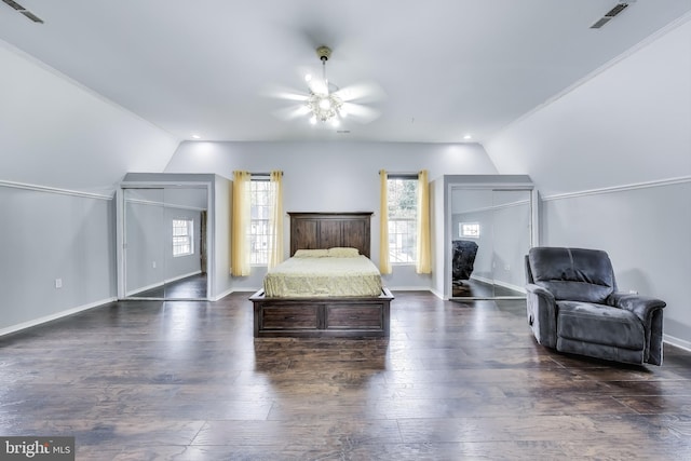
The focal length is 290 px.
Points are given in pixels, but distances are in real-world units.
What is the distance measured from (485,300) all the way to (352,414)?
3.83 meters

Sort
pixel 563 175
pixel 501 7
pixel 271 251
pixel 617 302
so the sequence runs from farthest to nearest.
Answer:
1. pixel 271 251
2. pixel 563 175
3. pixel 617 302
4. pixel 501 7

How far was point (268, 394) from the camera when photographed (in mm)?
2189

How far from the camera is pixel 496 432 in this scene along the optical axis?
70.4 inches

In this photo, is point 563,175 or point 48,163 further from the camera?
point 563,175

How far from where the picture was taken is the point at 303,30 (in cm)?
252

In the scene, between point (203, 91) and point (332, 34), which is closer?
point (332, 34)

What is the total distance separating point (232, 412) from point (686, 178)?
460cm

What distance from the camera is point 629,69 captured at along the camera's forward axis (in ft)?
9.15

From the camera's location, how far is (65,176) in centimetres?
400

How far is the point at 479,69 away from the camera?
3.16 meters

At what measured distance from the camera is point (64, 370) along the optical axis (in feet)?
8.37

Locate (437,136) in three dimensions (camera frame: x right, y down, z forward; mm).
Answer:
(1709, -1739, 5430)

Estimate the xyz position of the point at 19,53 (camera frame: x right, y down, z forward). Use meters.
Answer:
(-3.12, -1.70, 2.81)

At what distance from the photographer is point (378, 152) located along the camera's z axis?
5773 millimetres

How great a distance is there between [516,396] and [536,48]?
3058 millimetres

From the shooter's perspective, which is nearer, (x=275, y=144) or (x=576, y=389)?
(x=576, y=389)

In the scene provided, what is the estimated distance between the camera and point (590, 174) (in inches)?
156

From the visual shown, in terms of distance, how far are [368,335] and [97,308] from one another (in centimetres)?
424

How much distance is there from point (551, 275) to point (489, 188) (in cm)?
217

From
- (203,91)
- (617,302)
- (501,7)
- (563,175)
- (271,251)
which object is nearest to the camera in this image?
(501,7)

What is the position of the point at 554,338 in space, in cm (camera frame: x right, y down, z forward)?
(206, 106, 289)

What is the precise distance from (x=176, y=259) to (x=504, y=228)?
20.5ft
